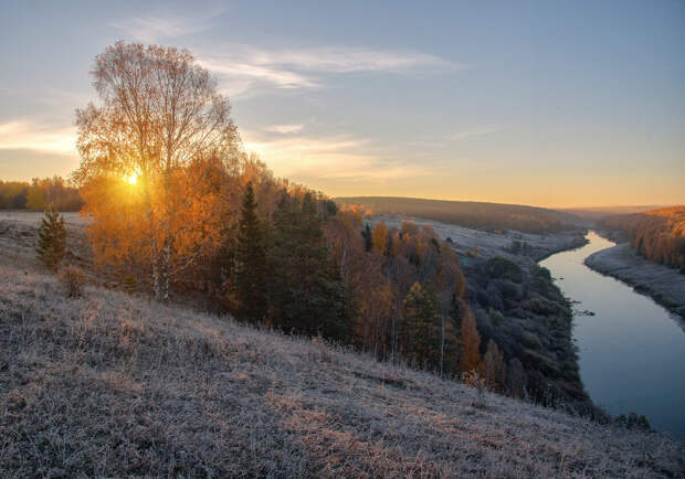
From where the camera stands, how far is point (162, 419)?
402cm

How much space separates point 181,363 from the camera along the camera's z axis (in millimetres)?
6098

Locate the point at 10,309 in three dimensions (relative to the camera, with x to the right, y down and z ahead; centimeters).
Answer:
(-620, 131, 635)

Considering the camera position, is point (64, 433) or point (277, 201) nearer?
point (64, 433)

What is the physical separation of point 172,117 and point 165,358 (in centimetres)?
978

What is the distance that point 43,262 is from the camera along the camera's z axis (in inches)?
719

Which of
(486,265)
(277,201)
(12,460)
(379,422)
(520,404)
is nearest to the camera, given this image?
(12,460)

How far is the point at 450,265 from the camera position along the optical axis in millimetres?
57469

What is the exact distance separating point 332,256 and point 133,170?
11850 mm

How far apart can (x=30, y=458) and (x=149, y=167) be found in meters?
11.3

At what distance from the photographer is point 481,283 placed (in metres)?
66.1

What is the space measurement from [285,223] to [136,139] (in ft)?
35.0

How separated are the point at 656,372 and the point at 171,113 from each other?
4642 centimetres

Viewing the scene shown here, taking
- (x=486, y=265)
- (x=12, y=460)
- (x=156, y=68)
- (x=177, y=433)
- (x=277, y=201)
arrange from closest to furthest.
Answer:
(x=12, y=460)
(x=177, y=433)
(x=156, y=68)
(x=277, y=201)
(x=486, y=265)

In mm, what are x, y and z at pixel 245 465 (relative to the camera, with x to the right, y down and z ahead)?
(-987, 2307, 3469)

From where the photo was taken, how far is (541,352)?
37031mm

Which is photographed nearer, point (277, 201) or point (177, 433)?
point (177, 433)

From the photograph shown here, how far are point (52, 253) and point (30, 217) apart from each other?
25.3 m

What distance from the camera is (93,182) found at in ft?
38.5

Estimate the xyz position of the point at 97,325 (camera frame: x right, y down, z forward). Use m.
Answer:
(-4.77, 1.67, 6.62)

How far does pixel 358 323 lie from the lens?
22.3m

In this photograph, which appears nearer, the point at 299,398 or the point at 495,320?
the point at 299,398

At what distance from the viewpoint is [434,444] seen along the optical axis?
14.6 ft
